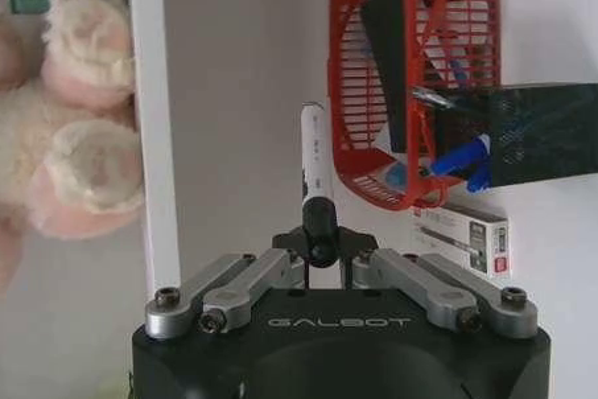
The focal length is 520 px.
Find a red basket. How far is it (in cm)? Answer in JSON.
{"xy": [450, 8], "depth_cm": 46.6}
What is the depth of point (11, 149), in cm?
37.6
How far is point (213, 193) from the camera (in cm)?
57.4
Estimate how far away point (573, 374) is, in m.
0.435
